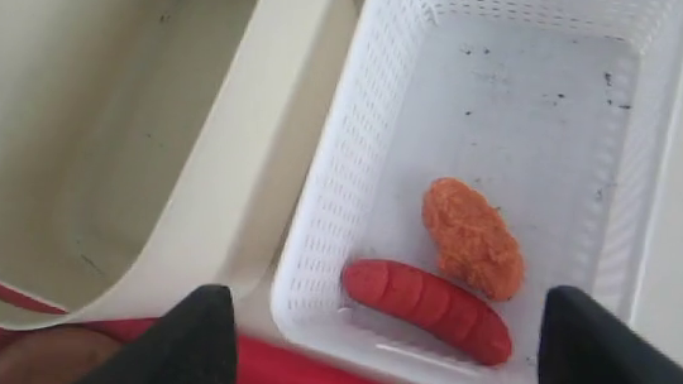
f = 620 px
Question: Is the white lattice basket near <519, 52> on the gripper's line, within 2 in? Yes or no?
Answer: no

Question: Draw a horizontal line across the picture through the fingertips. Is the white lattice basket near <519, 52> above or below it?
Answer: above

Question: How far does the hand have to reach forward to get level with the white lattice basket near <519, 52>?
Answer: 26.0 cm

